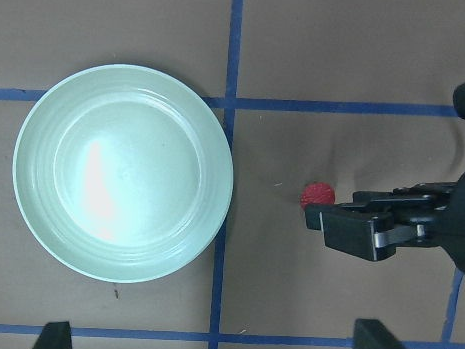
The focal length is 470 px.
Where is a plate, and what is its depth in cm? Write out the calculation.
Location: (122, 162)
Edge pixels: (13, 174), (232, 174)
Apparent size = 232 - 13 = 219 px
Real size ~ 19.7 cm
Distance = focal length * real size / apparent size = 470 * 19.7 / 219 = 42.3 cm
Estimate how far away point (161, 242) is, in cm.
45.2
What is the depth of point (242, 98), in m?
0.43
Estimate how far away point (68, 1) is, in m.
0.41
